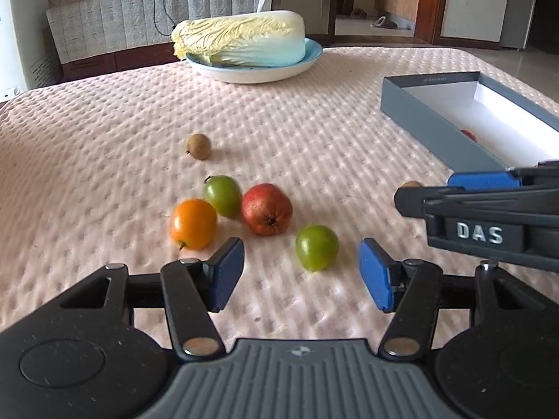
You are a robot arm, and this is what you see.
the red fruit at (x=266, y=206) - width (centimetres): 3.3
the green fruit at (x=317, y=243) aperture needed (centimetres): 2.6
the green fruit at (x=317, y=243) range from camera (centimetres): 19.8
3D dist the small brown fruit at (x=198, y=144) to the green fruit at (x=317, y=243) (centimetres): 15.0
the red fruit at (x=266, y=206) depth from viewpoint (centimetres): 21.6
